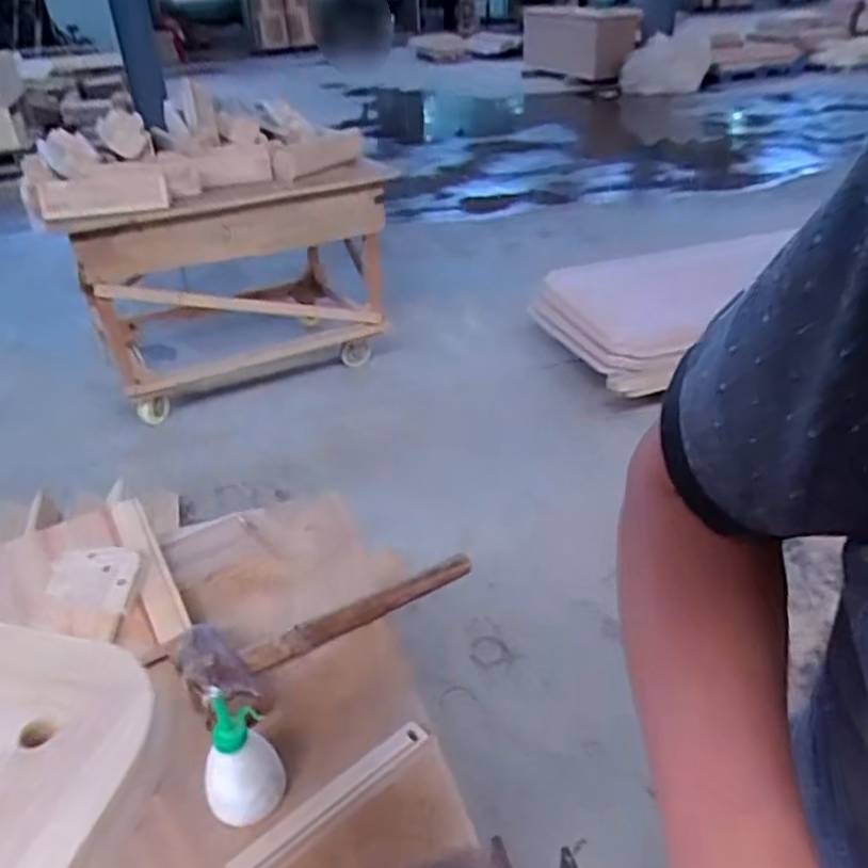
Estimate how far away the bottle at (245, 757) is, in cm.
61.4
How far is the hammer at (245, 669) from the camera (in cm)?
79.4
